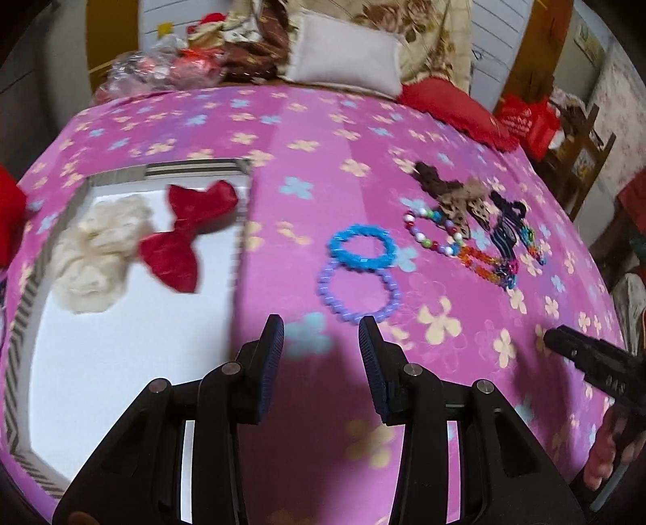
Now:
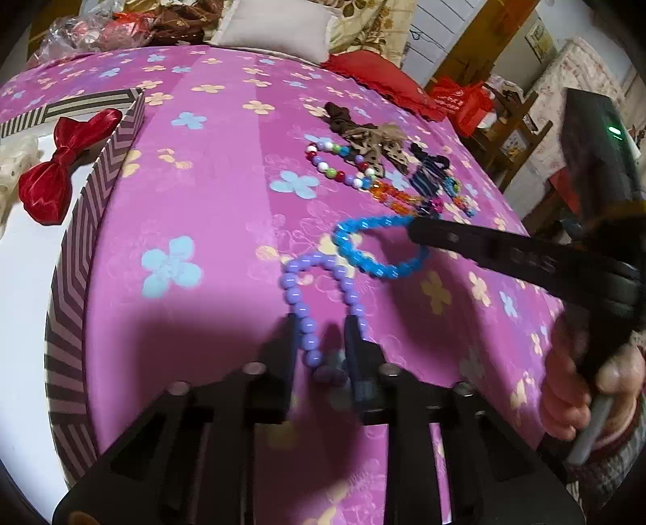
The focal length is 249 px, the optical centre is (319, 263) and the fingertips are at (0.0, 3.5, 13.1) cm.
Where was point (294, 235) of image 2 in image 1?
[401, 308]
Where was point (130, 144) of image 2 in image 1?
[246, 214]
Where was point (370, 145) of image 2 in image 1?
[458, 207]
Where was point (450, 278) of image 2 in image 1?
[519, 333]
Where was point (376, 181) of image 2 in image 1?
[463, 245]
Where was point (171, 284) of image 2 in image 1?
[310, 352]
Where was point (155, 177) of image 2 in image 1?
[281, 253]
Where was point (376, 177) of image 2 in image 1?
[463, 241]
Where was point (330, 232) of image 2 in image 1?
[427, 302]
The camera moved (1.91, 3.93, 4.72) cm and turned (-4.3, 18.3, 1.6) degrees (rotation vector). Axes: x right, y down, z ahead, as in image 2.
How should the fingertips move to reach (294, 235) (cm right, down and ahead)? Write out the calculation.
Match in image 1: (401, 308)
Lens distortion: small
With the camera's turn undone = (401, 308) rotated by (4.3, -18.3, -1.6) degrees = (319, 286)
Shift in y = 286 − 235 = 51 px
Pixels from centre = 286 − 263 = 23 px
Depth = (focal length × move down − pixels from centre × move ahead) / shift = (249 × 3.93 − 23 × 4.72) / 51 = (978.57 − 108.56) / 51 = 870.01 / 51 = 17.1 cm
Right of the camera = (x − centre x) × depth / focal length = (294 − 319) × 17.1 / 249 = -1.7 cm
Down from the camera = (y − centre y) × depth / focal length = (235 − 263) × 17.1 / 249 = -1.9 cm
Offset = (right, down, depth) − fingertips = (-1.7, -1.9, 17.1) − (0.0, 3.5, 13.1) = (-1.7, -5.4, 4.0) cm
Between the fingers? no
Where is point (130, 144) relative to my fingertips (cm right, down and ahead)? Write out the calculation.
Match in image 1: (246, 214)
Lens distortion: too large to triangulate
Depth ≈ 14.0 cm
Right of the camera ≈ -15.3 cm
Down from the camera ≈ -9.7 cm
Offset = (right, down, depth) − fingertips = (-15.3, -9.7, 14.0) − (0.0, 3.5, 13.1) = (-15.3, -13.2, 0.9) cm
Between the fingers? no
